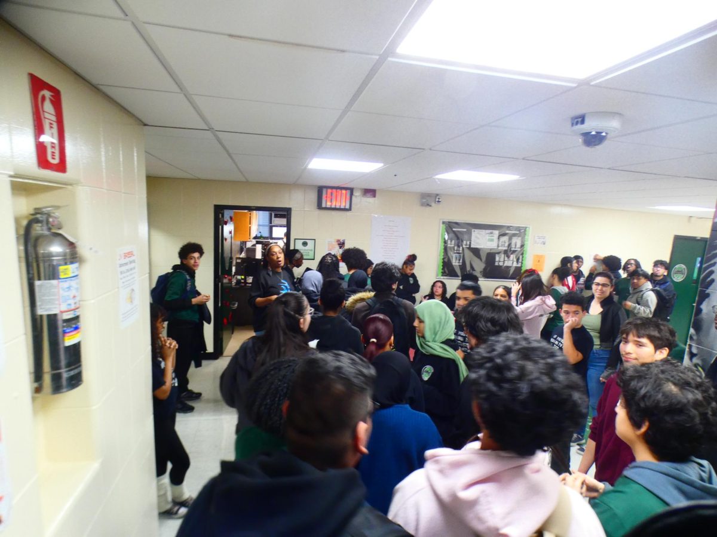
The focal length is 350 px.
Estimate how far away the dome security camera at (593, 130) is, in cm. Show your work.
Endpoints: (570, 126), (621, 126)
Real size ≈ 21.9 cm
Apparent size = 621 − 570 = 51 px
Distance = focal length × real size ÷ apparent size = 350 × 21.9 ÷ 51 = 150.3 cm
